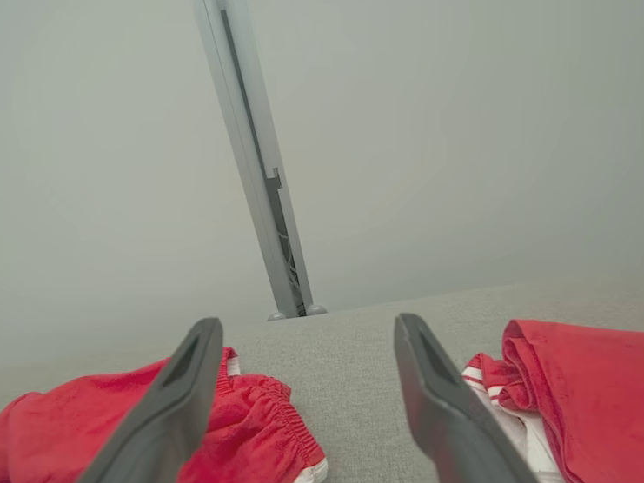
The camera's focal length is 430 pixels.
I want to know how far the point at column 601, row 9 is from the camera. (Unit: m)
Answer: 0.596
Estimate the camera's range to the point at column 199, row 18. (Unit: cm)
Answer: 61.5
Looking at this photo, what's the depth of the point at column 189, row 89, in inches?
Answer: 25.5
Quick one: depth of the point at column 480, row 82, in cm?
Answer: 63.7
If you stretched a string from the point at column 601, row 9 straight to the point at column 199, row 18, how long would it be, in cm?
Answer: 56.0
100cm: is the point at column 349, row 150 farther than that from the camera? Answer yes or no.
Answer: no
